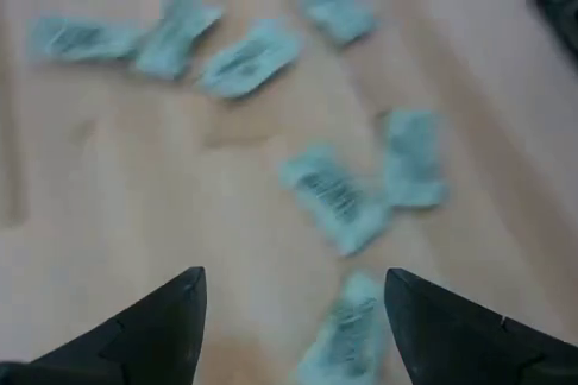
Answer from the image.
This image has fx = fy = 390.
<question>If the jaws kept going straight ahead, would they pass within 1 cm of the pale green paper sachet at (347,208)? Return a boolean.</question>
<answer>false</answer>
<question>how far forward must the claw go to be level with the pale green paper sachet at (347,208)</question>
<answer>Something like 0.078 m.</answer>
